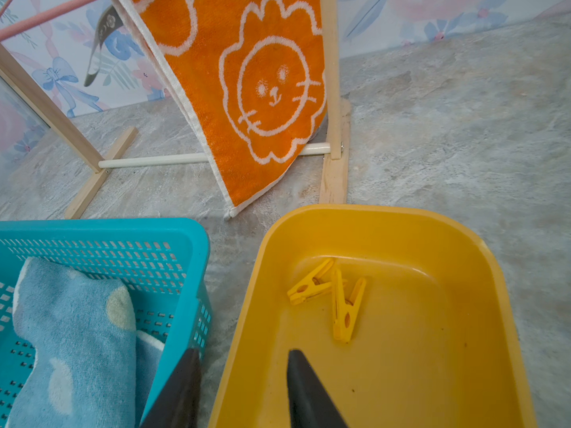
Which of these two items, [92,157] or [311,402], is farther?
[92,157]

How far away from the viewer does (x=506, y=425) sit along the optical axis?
0.521ft

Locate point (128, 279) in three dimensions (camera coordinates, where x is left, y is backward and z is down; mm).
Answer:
(180, -283, 70)

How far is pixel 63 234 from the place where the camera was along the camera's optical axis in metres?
0.25

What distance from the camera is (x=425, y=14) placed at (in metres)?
0.47

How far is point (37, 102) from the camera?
352mm

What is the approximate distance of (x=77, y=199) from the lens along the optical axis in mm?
425

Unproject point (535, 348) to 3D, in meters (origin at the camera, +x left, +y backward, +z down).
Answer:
(-0.177, -0.220, 0.090)

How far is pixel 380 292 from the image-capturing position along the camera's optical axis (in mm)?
257

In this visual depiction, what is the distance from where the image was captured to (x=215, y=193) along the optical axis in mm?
381

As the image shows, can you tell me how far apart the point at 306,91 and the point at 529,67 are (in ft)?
0.97

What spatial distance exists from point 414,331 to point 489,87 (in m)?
0.32

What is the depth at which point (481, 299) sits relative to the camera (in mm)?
198

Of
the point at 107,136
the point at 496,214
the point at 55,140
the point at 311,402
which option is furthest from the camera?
the point at 55,140

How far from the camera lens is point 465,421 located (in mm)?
197

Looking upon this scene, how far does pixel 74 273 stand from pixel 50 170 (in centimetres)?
40.7

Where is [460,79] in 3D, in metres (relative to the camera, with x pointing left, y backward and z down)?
(-0.237, -0.400, -0.173)

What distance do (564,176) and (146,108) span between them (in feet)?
2.23

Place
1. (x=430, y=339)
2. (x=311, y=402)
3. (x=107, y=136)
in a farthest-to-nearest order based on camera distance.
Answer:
(x=107, y=136)
(x=430, y=339)
(x=311, y=402)

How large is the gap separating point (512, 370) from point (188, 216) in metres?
0.34

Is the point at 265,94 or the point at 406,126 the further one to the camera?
the point at 406,126

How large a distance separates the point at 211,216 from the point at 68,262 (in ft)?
0.58

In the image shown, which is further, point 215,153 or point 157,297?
point 157,297
